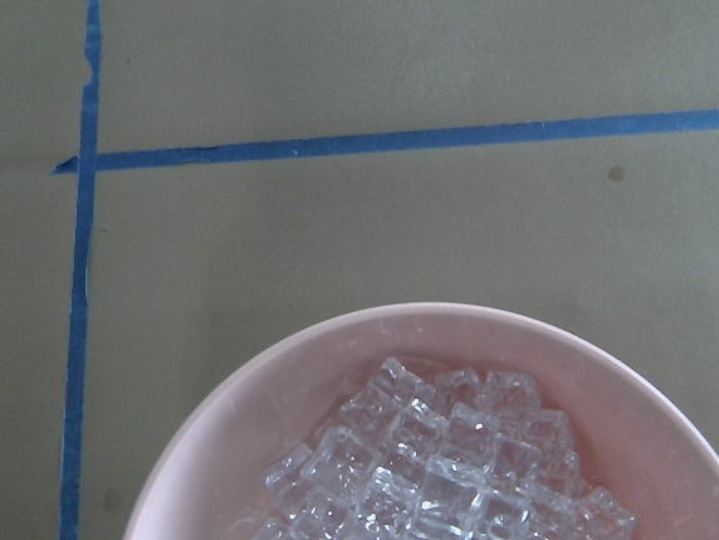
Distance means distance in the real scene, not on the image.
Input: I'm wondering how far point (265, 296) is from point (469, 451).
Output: 12.8 centimeters
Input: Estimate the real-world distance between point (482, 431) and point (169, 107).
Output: 23.3 centimeters
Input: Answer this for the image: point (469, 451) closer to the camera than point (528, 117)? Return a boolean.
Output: true
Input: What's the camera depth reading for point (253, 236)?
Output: 30.4 centimeters
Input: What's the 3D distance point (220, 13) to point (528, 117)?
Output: 17.9 centimeters
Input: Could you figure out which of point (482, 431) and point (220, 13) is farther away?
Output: point (220, 13)
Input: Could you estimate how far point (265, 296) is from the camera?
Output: 29.9 centimeters
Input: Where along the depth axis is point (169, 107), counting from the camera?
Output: 31.9 centimeters
